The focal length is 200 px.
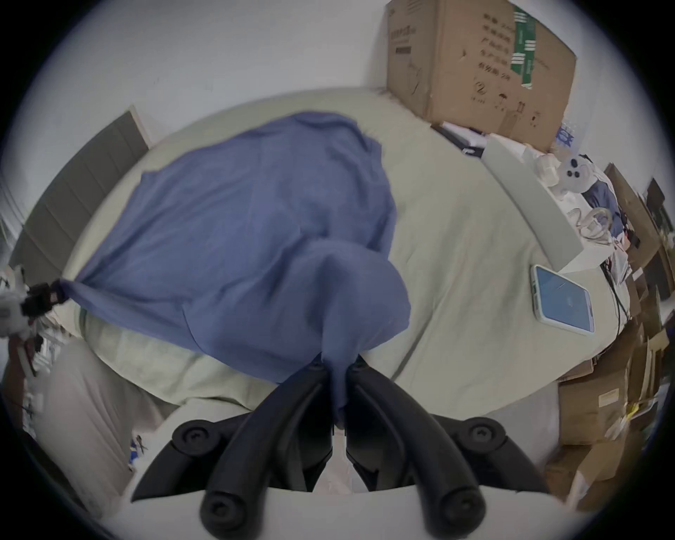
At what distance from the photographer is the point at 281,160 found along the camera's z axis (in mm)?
284

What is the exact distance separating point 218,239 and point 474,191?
366 millimetres

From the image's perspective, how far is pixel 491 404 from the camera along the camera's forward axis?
0.361 feet

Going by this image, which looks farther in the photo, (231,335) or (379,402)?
(231,335)

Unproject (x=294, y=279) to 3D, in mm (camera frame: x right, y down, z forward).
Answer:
(-38, 8, 175)

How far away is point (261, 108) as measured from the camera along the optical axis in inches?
22.70

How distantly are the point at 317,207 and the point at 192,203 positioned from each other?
0.215 metres

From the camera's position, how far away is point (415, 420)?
4.9 centimetres

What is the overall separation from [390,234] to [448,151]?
27.5 centimetres

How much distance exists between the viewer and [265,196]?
0.785ft

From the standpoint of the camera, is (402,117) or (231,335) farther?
(402,117)

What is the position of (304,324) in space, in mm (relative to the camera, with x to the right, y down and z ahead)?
(-26, 44, 157)

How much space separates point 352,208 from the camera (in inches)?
8.79

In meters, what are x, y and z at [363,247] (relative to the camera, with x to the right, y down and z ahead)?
(0.026, -0.023, 0.194)

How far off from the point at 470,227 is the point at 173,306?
36.1 centimetres

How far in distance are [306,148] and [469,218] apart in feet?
0.904

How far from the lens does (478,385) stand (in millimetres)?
122

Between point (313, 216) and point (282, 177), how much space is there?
0.317 ft

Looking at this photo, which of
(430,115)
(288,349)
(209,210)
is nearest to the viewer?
(288,349)

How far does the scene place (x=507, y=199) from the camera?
23.9 centimetres

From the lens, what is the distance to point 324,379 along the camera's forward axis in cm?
7.9

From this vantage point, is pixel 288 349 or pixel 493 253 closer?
pixel 288 349

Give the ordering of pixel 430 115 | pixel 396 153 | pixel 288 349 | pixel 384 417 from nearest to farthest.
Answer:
pixel 384 417, pixel 288 349, pixel 396 153, pixel 430 115
